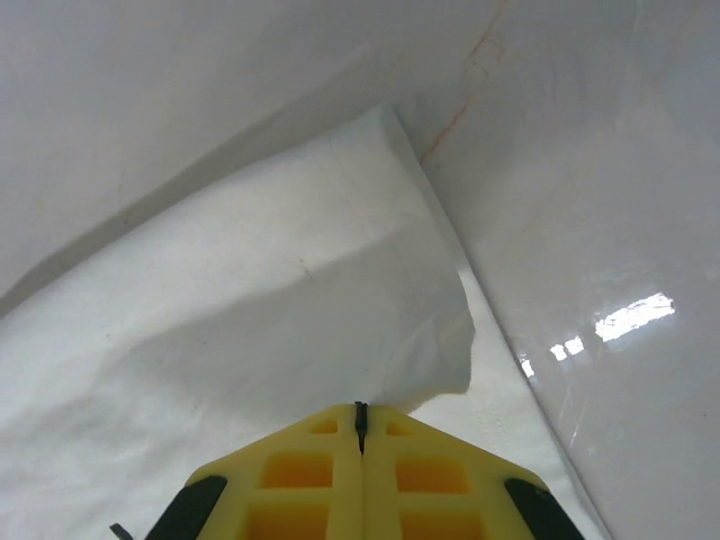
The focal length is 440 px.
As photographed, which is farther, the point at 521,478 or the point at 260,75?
the point at 260,75

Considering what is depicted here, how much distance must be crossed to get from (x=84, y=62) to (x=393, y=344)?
0.455 ft

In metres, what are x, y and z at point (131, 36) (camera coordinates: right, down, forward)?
(-0.072, -0.074, 0.139)

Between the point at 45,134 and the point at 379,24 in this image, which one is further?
the point at 45,134

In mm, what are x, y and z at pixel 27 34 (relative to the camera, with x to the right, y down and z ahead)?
(-110, -78, 146)

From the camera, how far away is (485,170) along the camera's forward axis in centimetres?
12.8

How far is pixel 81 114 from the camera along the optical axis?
0.494 ft

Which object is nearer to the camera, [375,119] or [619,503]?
[375,119]

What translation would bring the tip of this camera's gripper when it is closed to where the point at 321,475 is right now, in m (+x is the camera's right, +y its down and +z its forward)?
(-0.007, 0.000, -0.022)

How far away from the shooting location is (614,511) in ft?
0.50

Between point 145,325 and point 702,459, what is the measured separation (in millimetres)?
198

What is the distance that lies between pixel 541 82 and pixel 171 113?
113mm

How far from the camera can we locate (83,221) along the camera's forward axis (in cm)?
16.4

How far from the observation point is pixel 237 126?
0.14m

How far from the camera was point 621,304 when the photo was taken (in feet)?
0.43

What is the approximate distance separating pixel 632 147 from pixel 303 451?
11.4 cm

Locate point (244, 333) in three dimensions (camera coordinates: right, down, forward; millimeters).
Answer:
(-41, 23, 161)

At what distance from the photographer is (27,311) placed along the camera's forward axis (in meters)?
0.18

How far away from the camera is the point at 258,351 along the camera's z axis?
0.16 metres

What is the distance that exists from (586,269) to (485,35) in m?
0.07

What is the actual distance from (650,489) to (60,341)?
22.8 centimetres

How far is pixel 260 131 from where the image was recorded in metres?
0.14

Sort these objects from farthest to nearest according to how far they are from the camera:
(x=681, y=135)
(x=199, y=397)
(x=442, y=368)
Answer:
1. (x=199, y=397)
2. (x=442, y=368)
3. (x=681, y=135)

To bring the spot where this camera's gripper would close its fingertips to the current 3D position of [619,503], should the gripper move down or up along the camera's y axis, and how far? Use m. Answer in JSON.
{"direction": "down", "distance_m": 0.047}

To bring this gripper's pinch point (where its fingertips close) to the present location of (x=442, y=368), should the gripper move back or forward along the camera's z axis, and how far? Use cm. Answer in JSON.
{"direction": "forward", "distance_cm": 5.2}

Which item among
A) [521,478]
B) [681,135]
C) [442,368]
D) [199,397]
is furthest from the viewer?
[199,397]

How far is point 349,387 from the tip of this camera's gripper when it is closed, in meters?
0.06
